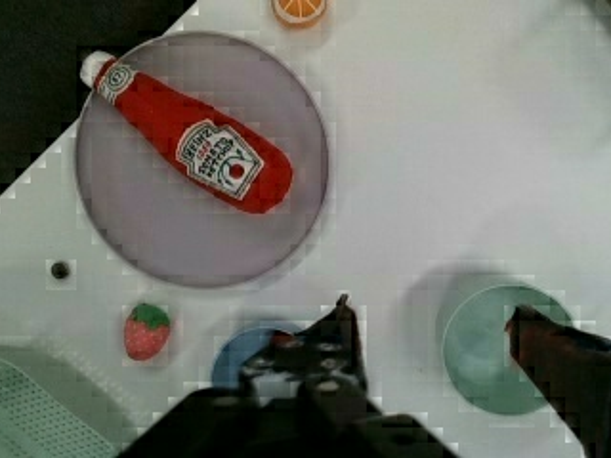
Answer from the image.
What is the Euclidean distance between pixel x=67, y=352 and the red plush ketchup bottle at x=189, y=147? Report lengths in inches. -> 9.6
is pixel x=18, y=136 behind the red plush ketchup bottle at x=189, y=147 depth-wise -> Yes.
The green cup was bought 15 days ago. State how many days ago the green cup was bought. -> The green cup was bought 15 days ago.
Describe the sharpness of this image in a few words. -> Slightly soft, with blocky compression artifacts
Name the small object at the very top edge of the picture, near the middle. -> It is an orange slice, likely a toy.
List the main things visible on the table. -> Plate, ketchup bottle, strawberry, orange slice, green cup, blue round object, green basket
